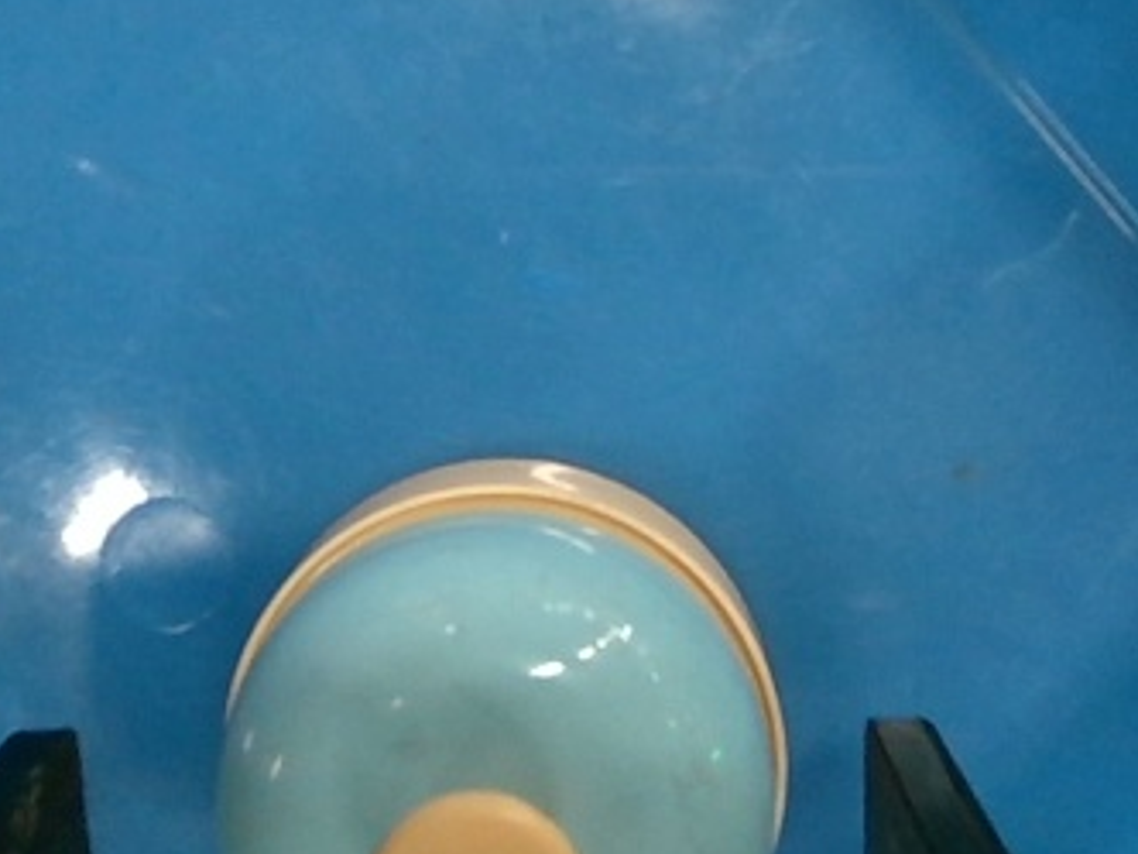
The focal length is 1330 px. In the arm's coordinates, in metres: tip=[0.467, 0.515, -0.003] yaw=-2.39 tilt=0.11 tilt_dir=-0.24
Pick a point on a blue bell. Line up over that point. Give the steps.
Blue bell: pixel (505, 800)
Where the gripper would land: (475, 749)
Error right in the picture ≈ 0.006 m
Error up in the picture ≈ 0.007 m, after correcting for the viewing angle (in raw pixels, the point is below the landing spot)
Picture right, in the arm's axes = (cos(yaw), sin(yaw)) = (cos(-2.39), sin(-2.39)) = (-0.731, -0.683)
Picture up, in the arm's axes = (-sin(yaw), cos(yaw)) = (0.683, -0.731)
Move = error right × picture right + error up × picture up = 0.006 × (-0.731, -0.683) + 0.007 × (0.683, -0.731) = (0.000, -0.009) m
New position = tip + move = (0.467, 0.515) + (0.000, -0.009) = (0.467, 0.506) m
Length of the move = √(0.000² + (-0.009)²) = 0.009 m
Lined up before the move (within 0.02 m)? 0.009 < 0.02, so yes
